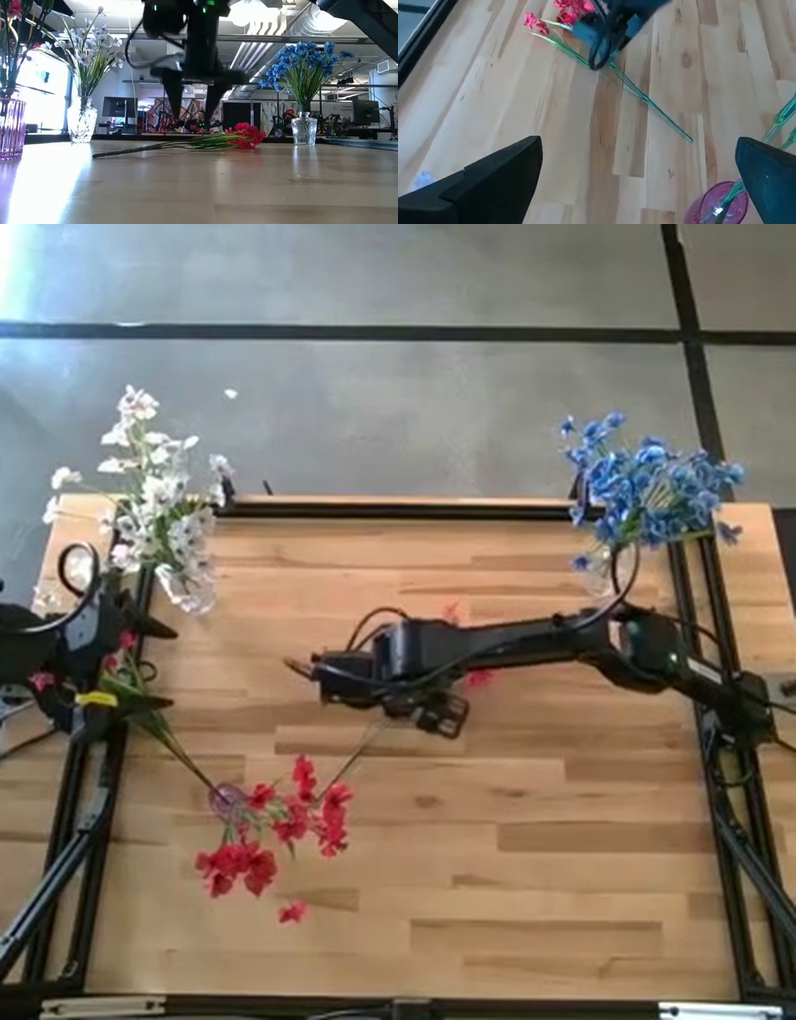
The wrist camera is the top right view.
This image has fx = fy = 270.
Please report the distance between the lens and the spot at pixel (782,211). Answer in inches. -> 3.1 in.
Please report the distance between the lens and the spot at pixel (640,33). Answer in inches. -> 20.2 in.
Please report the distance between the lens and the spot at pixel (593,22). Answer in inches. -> 11.7 in.
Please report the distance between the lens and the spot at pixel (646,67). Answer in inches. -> 18.6 in.
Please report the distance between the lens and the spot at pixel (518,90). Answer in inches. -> 18.0 in.
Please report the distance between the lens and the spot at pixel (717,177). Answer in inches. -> 14.7 in.
